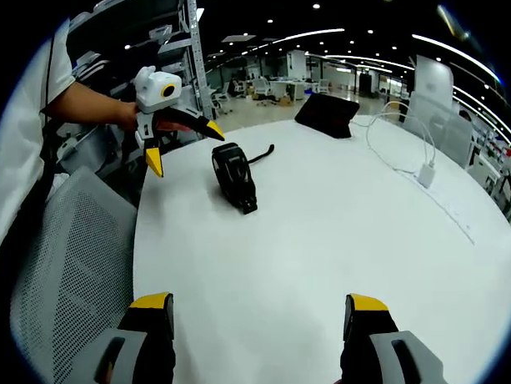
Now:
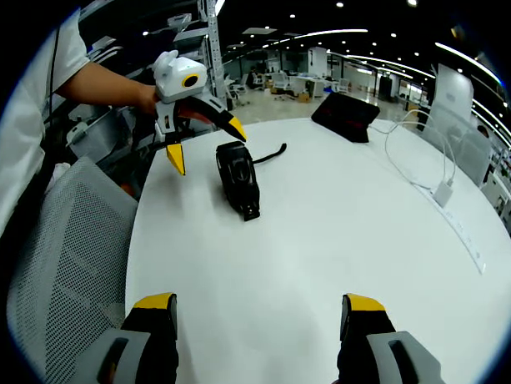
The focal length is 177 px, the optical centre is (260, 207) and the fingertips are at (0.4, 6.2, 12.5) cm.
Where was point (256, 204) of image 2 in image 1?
[253, 198]
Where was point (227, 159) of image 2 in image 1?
[224, 158]
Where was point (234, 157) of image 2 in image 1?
[230, 156]
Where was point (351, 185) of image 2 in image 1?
[338, 176]
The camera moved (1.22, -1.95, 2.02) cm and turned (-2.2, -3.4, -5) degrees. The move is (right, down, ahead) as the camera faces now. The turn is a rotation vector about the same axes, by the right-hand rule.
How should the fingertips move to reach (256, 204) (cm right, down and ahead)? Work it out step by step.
Same point in image 1: (253, 198)
Lens distortion: small
With the camera's turn undone = (253, 198) rotated by (2.2, 3.4, 5) degrees = (265, 191)
Shift in y = 191 - 204 = -13 px
Pixels from centre = 191 - 207 = -16 px
Depth = (focal length × move down - pixels from centre × move ahead) / shift = (177 × (-1.95) - (-16) × 2.02) / (-13) = (-345.15 - (-32.32)) / (-13) = -312.83 / (-13) = 24.1 cm
Right of the camera = (x - centre x) × depth / focal length = (256 - 260) × 24.1 / 177 = -0.5 cm
Down from the camera = (y - centre y) × depth / focal length = (204 - 207) × 24.1 / 177 = -0.4 cm
From the fingertips = (right, down, depth) - fingertips = (-0.5, -0.4, 24.1) - (0.4, 6.2, 12.5) = (-0.9, -6.6, 11.6) cm
Between the fingers? no
